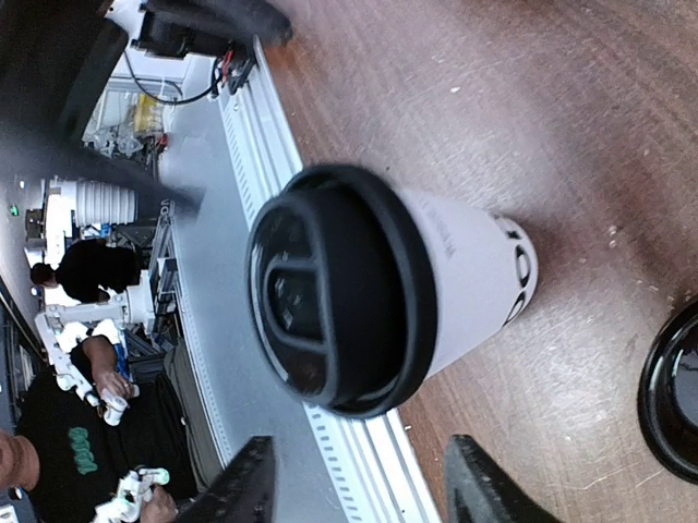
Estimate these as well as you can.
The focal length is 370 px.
Q: Say the depth of the spot at (x=117, y=422). Give it in inches.
A: 28.5
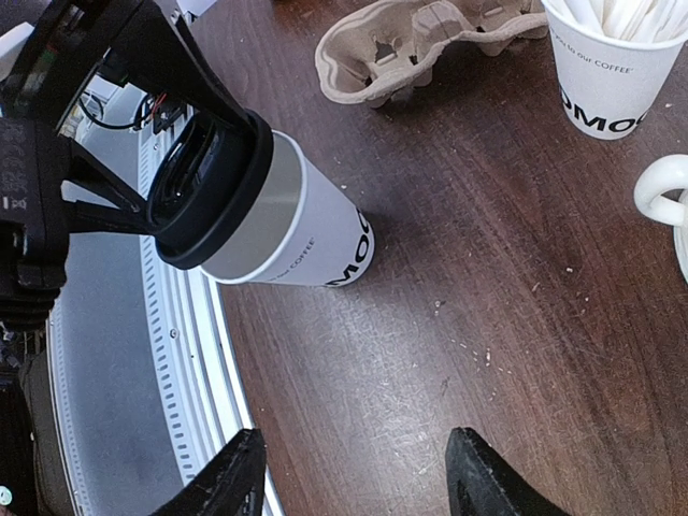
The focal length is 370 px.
Q: Say the depth of the spot at (x=318, y=354). Give it in inches.
A: 10.7
